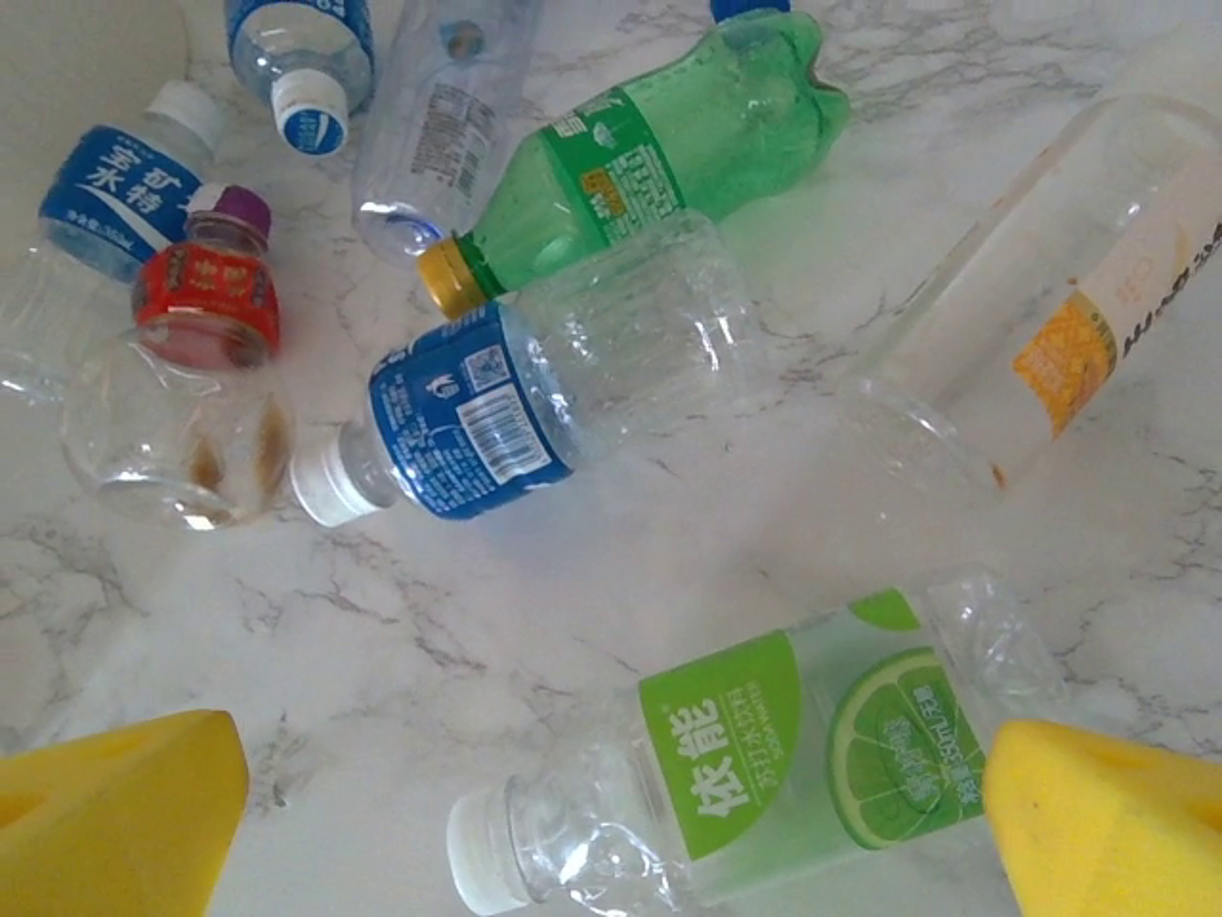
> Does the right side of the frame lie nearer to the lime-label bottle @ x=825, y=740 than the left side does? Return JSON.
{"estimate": "yes"}
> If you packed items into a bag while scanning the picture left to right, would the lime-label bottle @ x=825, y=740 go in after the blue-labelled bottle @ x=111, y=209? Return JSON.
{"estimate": "yes"}
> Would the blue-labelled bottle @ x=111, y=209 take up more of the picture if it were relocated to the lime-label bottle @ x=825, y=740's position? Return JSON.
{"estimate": "yes"}
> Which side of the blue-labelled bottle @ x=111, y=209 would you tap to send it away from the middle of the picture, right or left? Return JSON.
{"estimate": "right"}
